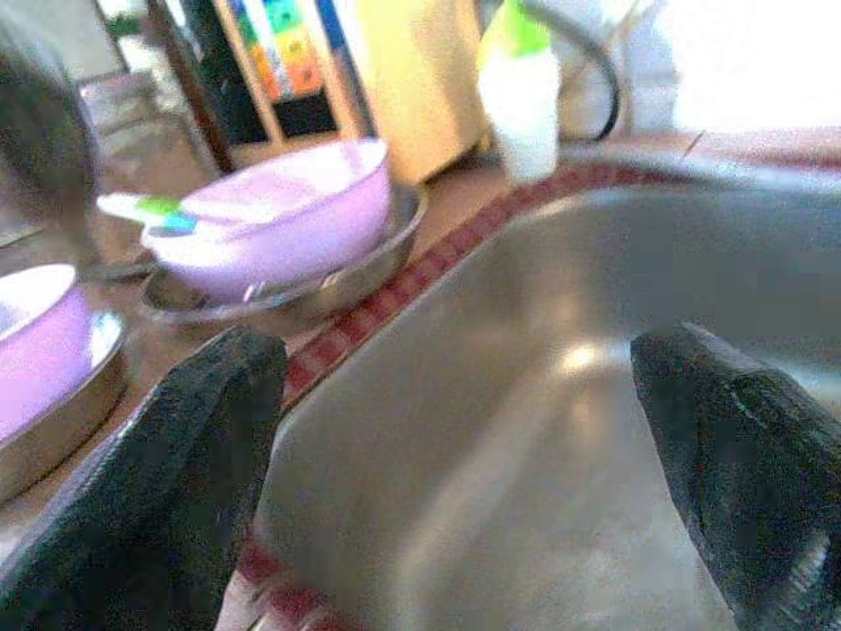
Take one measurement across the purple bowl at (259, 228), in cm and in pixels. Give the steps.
Physical size ≈ 12.6 cm
Endpoints: (159, 260), (389, 188)
Size in pixels = √((389 − 159)² + (260 − 188)²) = 241 px
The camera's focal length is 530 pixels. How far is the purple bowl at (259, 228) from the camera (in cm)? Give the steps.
Depth = focal length × physical size ÷ size in pixels = 530 × 12.6 ÷ 241 = 27.7 cm
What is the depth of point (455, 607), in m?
0.290
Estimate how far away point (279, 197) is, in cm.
35.1
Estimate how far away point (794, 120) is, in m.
0.342
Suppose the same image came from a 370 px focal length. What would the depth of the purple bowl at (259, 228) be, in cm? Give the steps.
Depth = focal length × physical size ÷ size in pixels = 370 × 12.6 ÷ 241 = 19.3 cm
